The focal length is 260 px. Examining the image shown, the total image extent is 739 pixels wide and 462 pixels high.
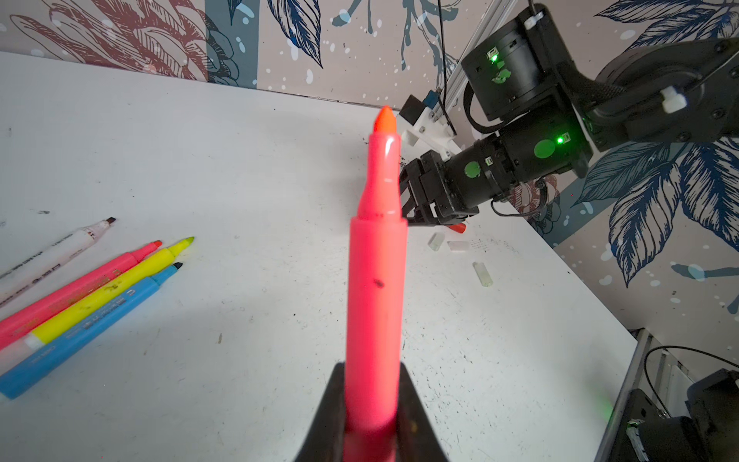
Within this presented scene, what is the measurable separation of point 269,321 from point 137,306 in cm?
10.7

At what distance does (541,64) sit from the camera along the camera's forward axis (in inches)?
8.25

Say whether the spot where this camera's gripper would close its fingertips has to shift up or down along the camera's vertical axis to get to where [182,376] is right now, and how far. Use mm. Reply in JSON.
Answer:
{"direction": "down", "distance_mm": 61}

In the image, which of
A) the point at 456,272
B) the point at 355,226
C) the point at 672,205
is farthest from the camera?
the point at 672,205

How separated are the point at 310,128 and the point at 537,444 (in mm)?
543

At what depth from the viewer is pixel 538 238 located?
23.86 inches

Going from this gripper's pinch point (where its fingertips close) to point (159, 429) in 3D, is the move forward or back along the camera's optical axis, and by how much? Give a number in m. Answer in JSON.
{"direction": "forward", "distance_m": 0.089}

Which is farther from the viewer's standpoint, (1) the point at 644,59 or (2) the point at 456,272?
(2) the point at 456,272

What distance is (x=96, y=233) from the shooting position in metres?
0.233

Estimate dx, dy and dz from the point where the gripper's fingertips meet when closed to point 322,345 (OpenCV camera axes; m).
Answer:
(-0.045, 0.063, 0.169)

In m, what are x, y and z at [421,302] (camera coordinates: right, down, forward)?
(0.072, 0.096, 0.350)

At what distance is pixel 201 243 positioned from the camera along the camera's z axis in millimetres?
276

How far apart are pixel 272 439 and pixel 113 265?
0.189m

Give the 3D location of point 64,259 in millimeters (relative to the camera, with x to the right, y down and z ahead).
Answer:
(-250, 27, 214)

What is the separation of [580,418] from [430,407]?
0.760 feet

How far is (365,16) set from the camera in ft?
1.831

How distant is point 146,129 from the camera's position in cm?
33.7

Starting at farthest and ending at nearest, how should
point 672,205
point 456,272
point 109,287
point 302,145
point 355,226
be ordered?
point 672,205 > point 302,145 > point 456,272 > point 109,287 > point 355,226

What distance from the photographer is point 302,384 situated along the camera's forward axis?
23.5cm

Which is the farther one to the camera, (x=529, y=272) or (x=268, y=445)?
(x=529, y=272)

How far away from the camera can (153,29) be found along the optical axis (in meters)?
0.407

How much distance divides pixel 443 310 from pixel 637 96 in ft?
0.898

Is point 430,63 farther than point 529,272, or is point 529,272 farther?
point 430,63

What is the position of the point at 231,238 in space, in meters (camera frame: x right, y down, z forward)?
(-0.154, 0.014, 0.293)

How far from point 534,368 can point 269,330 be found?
35.5cm

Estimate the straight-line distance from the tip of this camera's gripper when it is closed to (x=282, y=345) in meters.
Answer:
0.183

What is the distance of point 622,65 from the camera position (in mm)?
198
